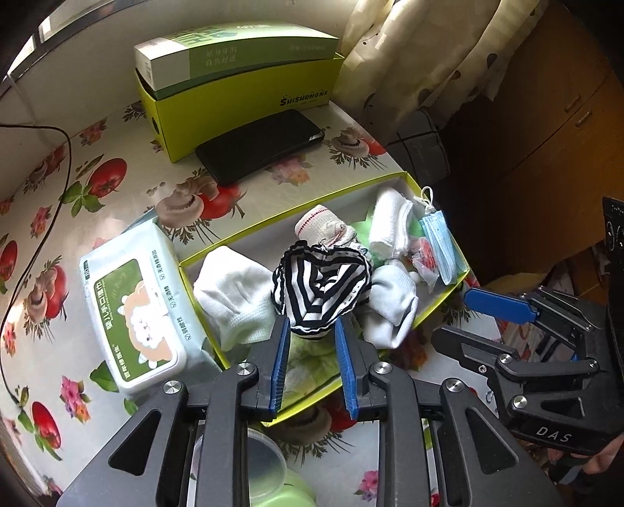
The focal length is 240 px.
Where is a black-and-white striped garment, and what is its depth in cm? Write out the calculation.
Location: (319, 282)
Edge pixels: (279, 312), (358, 251)
Span in pixels = sqrt((358 - 279)^2 + (312 - 251)^2) = 100 px
Real span: about 7.8 cm
Depth = focal length * real span / span in pixels = 240 * 7.8 / 100 = 18.7 cm
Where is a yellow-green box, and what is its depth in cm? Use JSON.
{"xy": [191, 117], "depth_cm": 20.8}
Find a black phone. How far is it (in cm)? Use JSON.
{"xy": [261, 143], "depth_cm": 27.2}
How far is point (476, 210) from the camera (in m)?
0.78
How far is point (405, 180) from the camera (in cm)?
28.2
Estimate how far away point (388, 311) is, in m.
0.19
